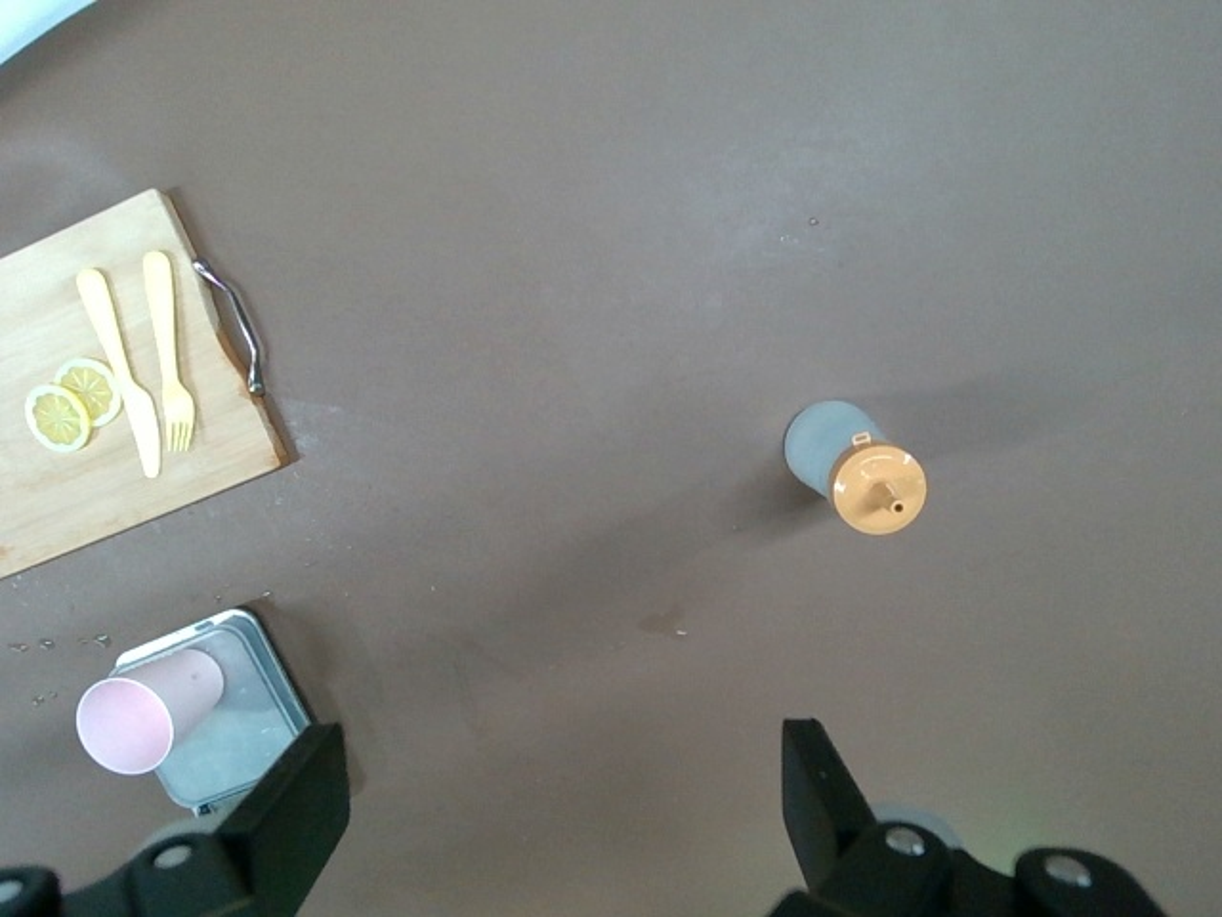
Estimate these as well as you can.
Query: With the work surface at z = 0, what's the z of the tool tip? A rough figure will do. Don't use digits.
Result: forty-four centimetres
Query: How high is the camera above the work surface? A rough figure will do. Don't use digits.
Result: fifty-nine centimetres
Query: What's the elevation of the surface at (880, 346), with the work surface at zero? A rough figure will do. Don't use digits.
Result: zero centimetres
